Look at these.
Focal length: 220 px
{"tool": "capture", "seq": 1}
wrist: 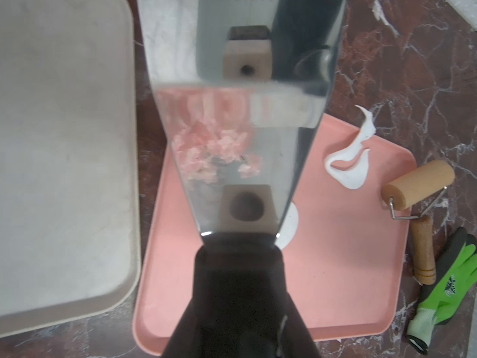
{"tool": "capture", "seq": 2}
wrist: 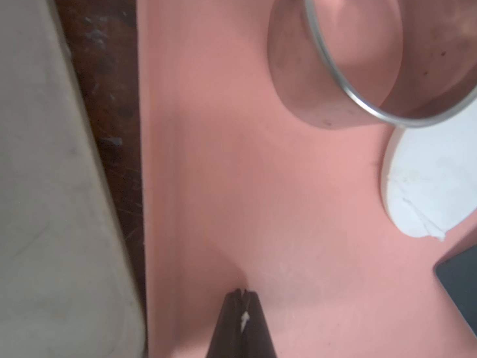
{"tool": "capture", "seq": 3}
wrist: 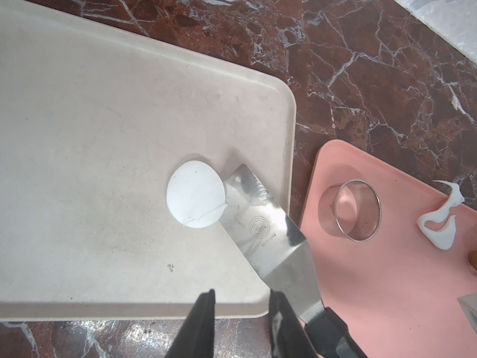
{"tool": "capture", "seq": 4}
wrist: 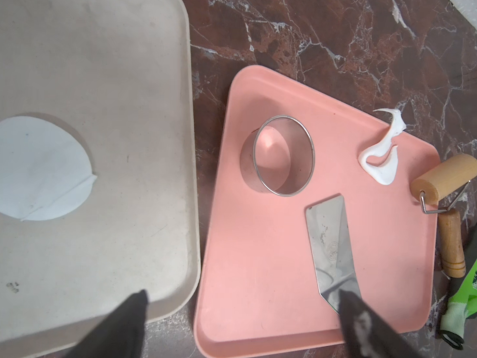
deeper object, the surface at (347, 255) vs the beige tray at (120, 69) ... the surface at (347, 255)
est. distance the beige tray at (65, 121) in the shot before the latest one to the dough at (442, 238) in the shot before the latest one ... 518 mm
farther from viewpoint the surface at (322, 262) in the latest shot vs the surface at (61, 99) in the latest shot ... the surface at (322, 262) in the latest shot
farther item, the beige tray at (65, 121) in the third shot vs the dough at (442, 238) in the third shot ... the dough
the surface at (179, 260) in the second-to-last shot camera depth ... 234 mm
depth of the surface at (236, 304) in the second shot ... 85 mm
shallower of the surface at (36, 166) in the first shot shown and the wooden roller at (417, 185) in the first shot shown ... the surface at (36, 166) in the first shot shown
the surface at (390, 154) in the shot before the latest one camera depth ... 338 mm
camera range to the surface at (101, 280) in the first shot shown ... 197 mm
